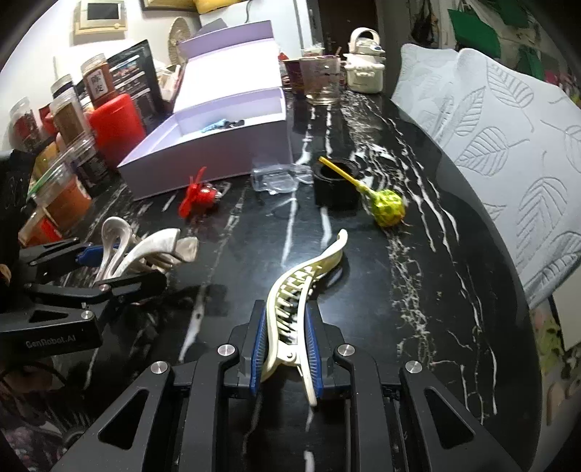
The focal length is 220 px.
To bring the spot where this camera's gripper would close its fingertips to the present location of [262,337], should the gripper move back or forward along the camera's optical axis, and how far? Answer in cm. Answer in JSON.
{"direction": "back", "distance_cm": 4.2}

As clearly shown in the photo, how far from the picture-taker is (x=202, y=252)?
178mm

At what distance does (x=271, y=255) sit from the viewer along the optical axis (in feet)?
0.547

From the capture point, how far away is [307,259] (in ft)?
0.523

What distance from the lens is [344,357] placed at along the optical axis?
7.2cm

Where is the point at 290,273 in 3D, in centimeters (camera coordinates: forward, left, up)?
(12.7, -0.2, -1.5)

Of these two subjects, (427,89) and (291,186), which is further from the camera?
(427,89)

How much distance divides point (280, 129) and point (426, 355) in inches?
9.07

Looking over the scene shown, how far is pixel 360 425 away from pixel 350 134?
1.086 feet

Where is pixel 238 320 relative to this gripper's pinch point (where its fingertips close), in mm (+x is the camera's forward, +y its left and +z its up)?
(7, 31, -10)

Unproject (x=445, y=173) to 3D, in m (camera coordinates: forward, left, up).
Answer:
(0.210, -0.193, 0.091)

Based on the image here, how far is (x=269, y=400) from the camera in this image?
0.102 m

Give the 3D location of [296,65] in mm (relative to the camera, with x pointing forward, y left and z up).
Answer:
(395, -26, 428)

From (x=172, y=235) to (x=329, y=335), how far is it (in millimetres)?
101

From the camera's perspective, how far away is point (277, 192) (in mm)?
214

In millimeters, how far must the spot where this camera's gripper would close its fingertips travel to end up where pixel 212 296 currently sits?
57

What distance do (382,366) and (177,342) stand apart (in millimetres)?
127

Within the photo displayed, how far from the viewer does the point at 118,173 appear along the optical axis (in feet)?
1.158

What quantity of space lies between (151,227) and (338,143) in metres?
0.254

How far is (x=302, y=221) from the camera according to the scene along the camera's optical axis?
0.184 meters

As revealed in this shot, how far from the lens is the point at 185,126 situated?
1.237 feet

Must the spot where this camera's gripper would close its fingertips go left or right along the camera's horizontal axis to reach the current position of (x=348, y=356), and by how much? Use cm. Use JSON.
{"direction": "right", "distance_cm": 2.1}

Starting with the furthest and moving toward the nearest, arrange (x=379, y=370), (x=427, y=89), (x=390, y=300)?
(x=427, y=89)
(x=390, y=300)
(x=379, y=370)

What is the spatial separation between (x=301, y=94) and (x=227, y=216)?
1.473 feet

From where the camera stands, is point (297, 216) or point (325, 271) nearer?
point (325, 271)

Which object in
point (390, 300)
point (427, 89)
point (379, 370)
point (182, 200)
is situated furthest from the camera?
point (427, 89)

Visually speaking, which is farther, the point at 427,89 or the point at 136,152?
the point at 427,89
